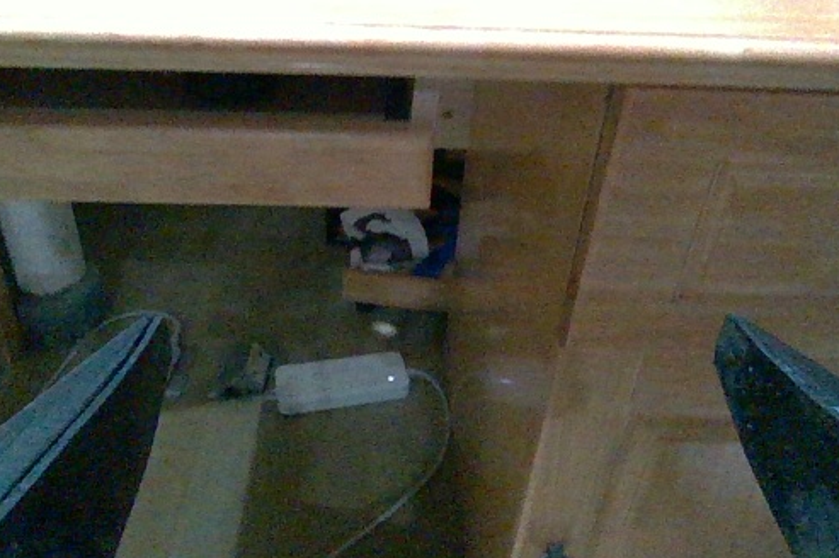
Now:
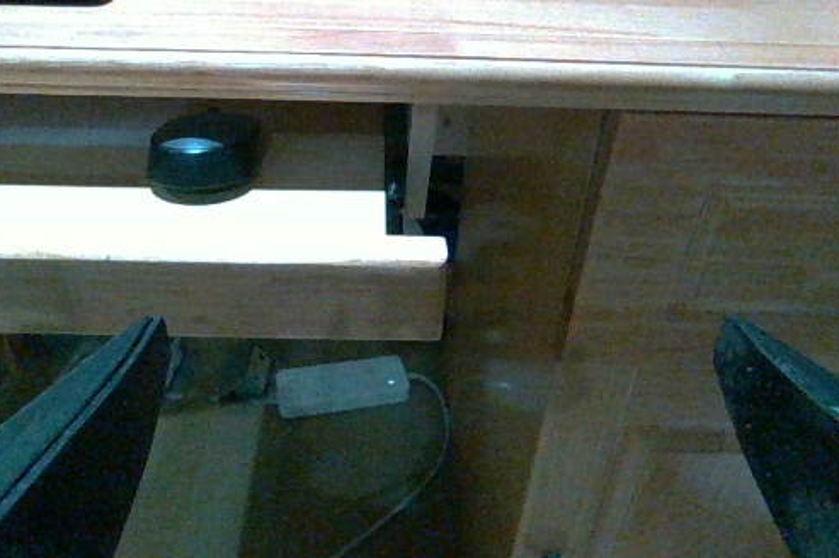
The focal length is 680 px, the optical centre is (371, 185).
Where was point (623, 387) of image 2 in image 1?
[628, 373]
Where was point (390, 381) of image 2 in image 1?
[390, 378]
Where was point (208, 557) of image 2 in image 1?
[206, 554]
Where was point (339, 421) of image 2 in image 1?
[339, 418]
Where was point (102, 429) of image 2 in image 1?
on the gripper
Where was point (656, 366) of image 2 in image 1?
[661, 352]
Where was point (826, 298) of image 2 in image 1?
[835, 281]
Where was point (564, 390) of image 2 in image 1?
[567, 377]
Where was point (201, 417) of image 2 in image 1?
[199, 414]
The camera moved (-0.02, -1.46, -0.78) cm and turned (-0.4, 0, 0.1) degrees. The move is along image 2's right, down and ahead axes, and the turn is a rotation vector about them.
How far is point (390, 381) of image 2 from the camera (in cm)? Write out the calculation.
Same point in image 1: (390, 378)
Lens distortion: small
Without the rotation = (390, 378) rotated by (0.4, 0, -0.1) degrees = (390, 373)
Parallax in y = 373 - 381 = -8 px, too small to triangulate
Estimated depth ≈ 107.1 cm
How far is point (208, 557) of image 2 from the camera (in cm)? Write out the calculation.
Same point in image 1: (206, 554)
Lens distortion: small
Without the rotation = (206, 554) rotated by (0.4, 0, -0.1) degrees = (207, 548)
Parallax in y = 548 - 557 = -9 px, too small to triangulate
Estimated depth ≈ 88.1 cm
